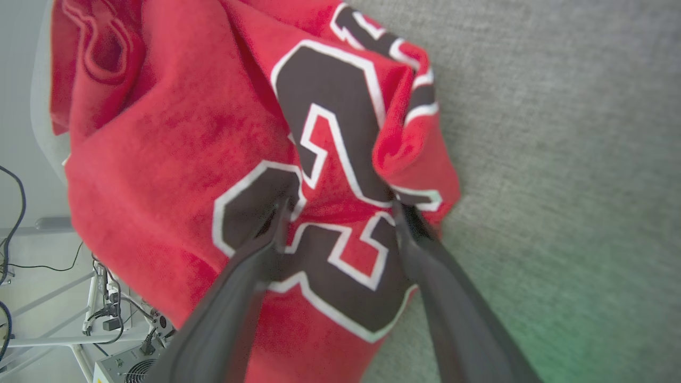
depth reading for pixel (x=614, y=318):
6.0 centimeters
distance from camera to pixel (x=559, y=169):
6.3 centimeters
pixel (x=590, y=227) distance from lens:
6.1 centimeters
